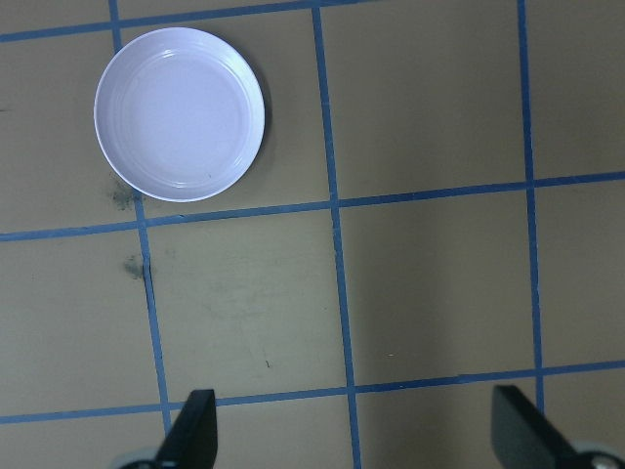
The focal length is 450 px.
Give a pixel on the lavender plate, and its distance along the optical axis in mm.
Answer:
[180, 113], 545 mm

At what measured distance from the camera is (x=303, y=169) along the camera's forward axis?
55.3cm

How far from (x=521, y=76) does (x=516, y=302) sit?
0.906ft

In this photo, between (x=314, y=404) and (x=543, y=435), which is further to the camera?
(x=314, y=404)

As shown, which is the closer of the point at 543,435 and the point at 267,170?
the point at 543,435

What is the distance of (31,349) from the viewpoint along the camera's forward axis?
1.888 feet

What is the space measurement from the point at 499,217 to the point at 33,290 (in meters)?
0.591

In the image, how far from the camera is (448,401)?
22.75 inches

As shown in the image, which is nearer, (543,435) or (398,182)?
(543,435)

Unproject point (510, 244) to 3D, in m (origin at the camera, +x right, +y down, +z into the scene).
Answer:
(0.238, 0.016, 0.560)

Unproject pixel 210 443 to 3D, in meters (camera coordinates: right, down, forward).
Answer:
(-0.033, 0.064, 0.138)

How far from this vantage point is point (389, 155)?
0.551 metres

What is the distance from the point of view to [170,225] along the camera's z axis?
1.839 ft

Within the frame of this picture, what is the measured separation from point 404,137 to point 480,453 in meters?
0.418

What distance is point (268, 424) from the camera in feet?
1.911

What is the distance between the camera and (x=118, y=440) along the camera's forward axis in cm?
58.5

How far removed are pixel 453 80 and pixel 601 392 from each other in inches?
17.23

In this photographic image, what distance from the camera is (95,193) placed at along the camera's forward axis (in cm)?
55.8
